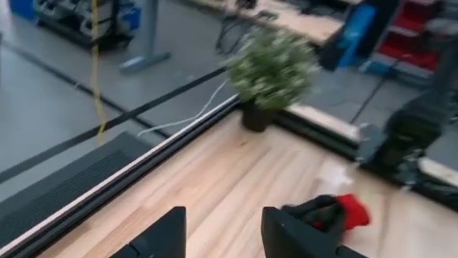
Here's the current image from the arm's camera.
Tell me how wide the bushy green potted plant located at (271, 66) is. about 16.4 centimetres
